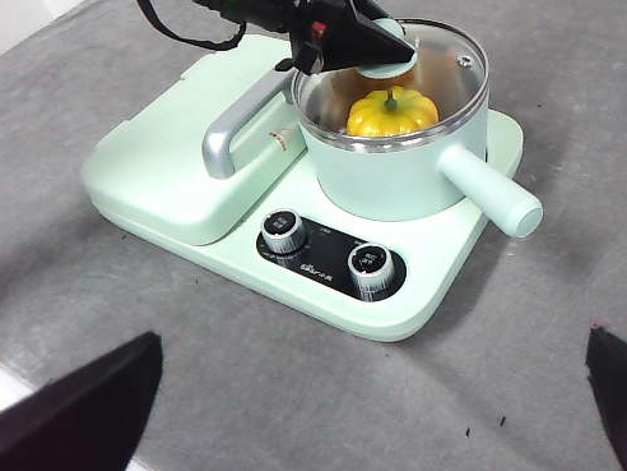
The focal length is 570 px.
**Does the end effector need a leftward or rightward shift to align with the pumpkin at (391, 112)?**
It's right for the pumpkin at (391, 112).

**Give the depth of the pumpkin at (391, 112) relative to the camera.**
That's 49.1 cm.

